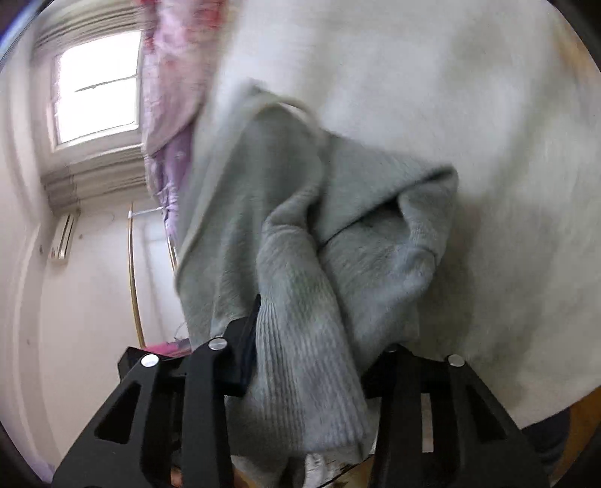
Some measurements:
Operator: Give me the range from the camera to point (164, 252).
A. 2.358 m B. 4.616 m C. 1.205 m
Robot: A
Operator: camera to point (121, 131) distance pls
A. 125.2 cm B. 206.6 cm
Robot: B
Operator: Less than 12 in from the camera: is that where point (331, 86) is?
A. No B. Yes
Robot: B
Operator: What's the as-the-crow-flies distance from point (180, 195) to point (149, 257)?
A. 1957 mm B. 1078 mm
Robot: A
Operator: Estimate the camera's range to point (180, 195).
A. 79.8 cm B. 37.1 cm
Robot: A
